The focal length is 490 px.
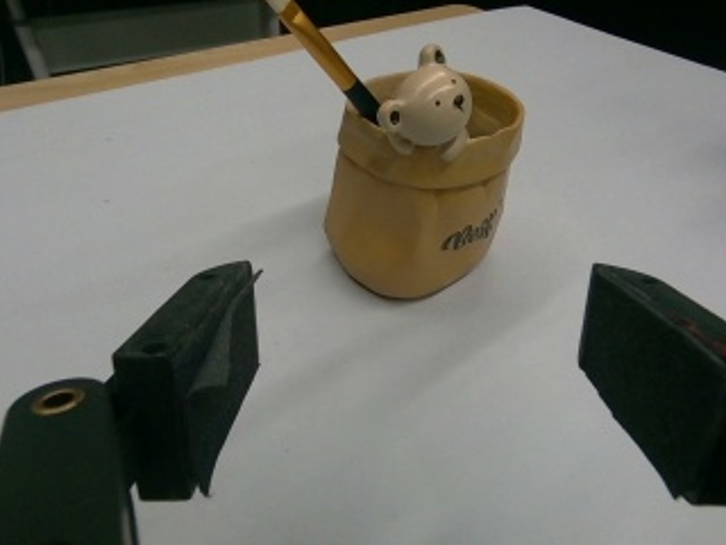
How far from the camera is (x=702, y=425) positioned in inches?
2.71

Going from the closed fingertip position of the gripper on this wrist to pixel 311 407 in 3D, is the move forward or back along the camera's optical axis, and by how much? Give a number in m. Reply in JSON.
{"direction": "forward", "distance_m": 0.073}

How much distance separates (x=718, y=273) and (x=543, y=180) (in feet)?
0.364

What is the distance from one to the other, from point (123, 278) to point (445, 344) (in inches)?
5.89

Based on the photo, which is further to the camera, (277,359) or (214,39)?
(214,39)

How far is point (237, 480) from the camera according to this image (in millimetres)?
164

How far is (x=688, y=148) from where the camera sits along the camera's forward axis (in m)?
0.359

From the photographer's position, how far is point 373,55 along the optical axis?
456mm

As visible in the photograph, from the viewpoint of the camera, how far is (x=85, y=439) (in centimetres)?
5.6

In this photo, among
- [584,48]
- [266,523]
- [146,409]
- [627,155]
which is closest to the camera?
[146,409]

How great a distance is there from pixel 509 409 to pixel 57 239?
0.742 ft

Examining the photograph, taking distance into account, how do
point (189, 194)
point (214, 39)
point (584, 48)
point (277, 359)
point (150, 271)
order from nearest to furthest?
point (277, 359)
point (150, 271)
point (189, 194)
point (584, 48)
point (214, 39)

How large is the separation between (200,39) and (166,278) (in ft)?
5.314

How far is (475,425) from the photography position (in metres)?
0.184

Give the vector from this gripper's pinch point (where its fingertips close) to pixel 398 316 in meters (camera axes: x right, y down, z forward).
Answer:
(0.004, 0.012, 0.108)

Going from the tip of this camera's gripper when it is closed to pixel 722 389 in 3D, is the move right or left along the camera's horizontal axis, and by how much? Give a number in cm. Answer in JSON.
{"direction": "right", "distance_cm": 3.7}

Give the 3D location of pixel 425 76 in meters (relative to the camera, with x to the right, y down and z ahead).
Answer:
(0.021, -0.066, 0.164)

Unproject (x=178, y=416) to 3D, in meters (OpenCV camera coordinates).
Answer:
(-0.025, 0.020, 0.068)

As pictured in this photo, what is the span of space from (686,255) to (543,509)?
182 millimetres

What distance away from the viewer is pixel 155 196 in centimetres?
27.7

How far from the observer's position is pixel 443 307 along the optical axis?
227 mm

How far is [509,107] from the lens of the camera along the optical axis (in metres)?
0.214

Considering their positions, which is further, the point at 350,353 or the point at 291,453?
the point at 350,353

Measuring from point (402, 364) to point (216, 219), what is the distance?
131mm

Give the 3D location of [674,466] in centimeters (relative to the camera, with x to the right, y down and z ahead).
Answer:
(4.8, 3.0, 7.4)

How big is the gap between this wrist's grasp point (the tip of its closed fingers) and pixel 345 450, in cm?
8.4

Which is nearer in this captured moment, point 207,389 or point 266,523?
point 207,389
